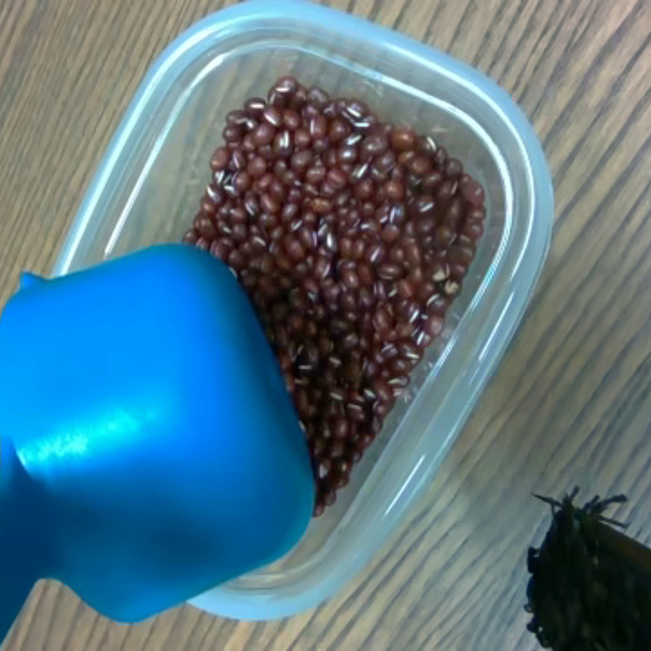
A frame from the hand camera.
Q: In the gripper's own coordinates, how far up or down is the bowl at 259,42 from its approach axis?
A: 7.4 centimeters up.
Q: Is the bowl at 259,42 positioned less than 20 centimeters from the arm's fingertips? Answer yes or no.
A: Yes.
